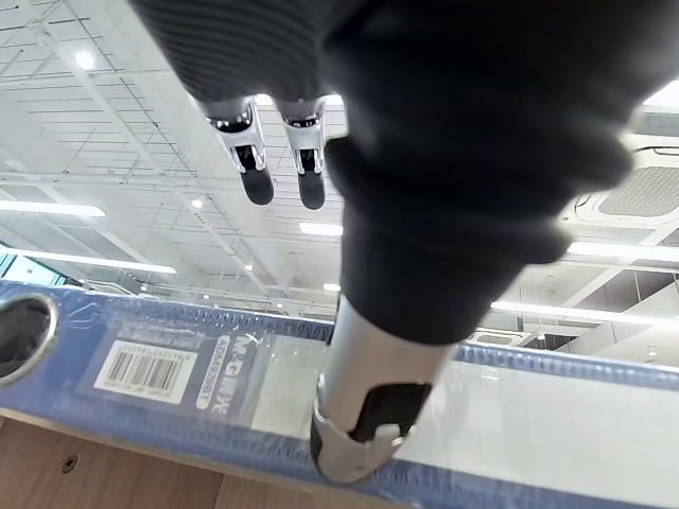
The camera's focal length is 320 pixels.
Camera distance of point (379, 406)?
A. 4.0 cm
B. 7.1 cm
B
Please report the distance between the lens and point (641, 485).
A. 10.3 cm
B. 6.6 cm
A
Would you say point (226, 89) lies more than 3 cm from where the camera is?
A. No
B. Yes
B
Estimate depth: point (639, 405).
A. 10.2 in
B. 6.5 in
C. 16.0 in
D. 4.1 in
B
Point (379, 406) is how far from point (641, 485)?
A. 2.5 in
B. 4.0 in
B
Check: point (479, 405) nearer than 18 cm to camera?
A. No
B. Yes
B
